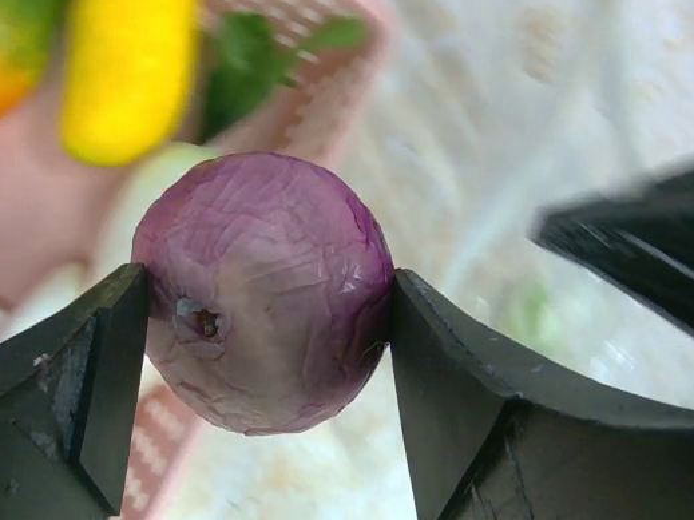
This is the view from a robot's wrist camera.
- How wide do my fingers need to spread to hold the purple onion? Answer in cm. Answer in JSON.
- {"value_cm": 5.8}
